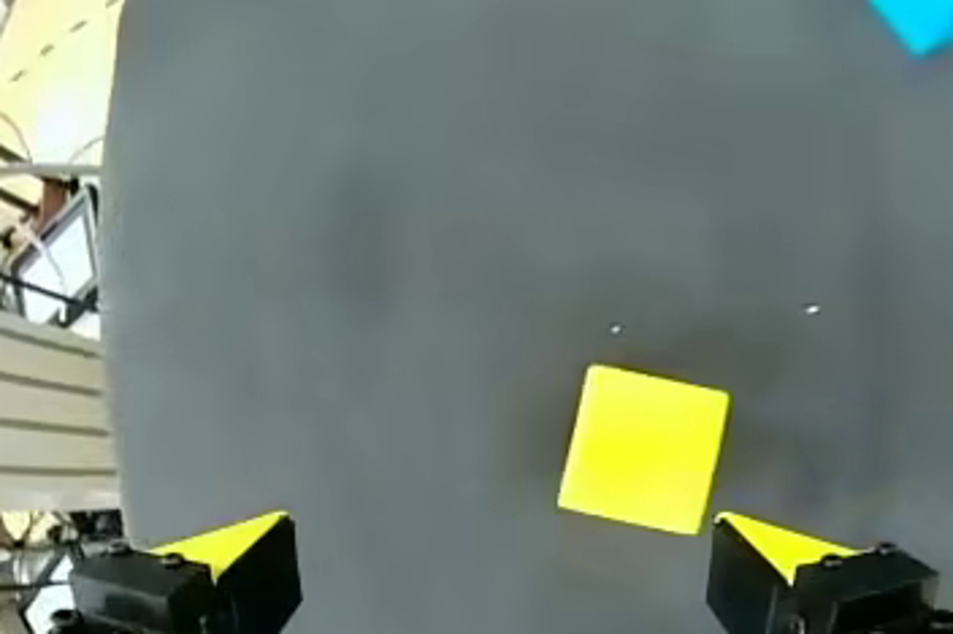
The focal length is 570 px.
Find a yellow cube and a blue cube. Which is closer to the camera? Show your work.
Yellow cube: at (648, 434), depth ≈ 11.1 cm
Blue cube: at (929, 4), depth ≈ 13.4 cm
Comparison: 11.1 < 13.4
Closer to the camera: yellow cube
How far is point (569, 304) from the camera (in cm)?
15.1
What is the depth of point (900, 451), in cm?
13.1
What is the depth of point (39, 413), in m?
0.359
